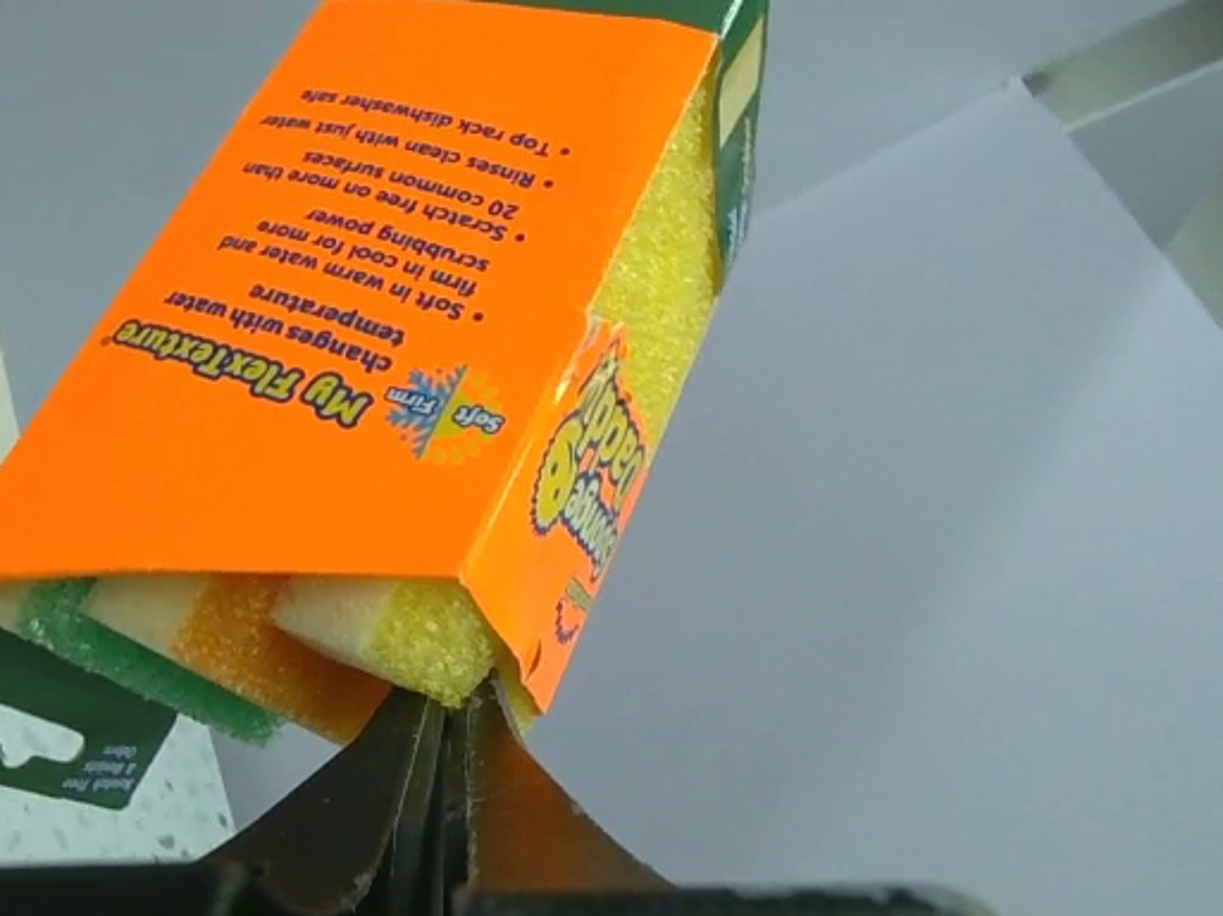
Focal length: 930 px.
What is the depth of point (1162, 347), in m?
0.692
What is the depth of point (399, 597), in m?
0.114
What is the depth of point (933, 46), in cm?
69.5
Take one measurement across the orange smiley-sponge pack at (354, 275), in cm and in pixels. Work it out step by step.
Real span ≈ 8.4 cm
Edge pixels: (183, 203), (671, 410)
Span in pixels = √((671 − 183)² + (410 − 203)²) = 530 px
